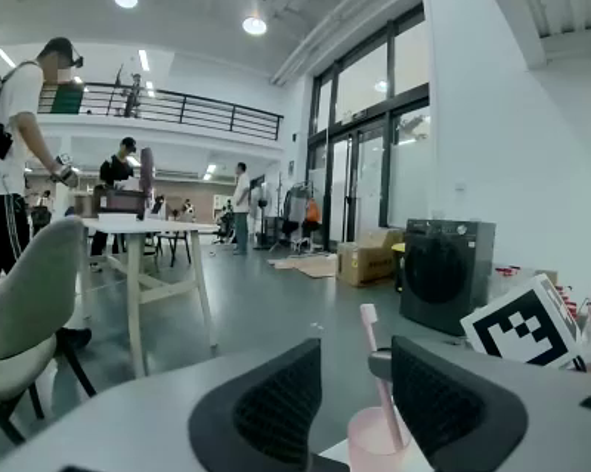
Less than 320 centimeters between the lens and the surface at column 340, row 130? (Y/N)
N

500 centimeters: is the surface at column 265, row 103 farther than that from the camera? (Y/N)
Y

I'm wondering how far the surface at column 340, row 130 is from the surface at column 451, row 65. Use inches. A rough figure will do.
101 inches

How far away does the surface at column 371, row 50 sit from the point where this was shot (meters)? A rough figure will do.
3.61 meters

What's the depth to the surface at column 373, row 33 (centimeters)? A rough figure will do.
351 centimeters

